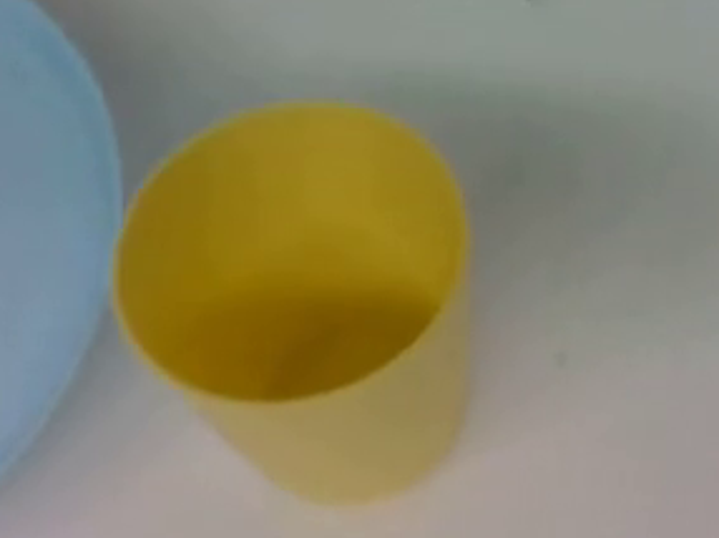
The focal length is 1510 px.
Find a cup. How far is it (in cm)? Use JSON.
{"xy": [295, 247], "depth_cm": 38.3}
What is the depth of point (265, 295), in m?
0.388
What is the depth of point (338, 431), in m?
0.320
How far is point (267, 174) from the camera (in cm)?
35.9
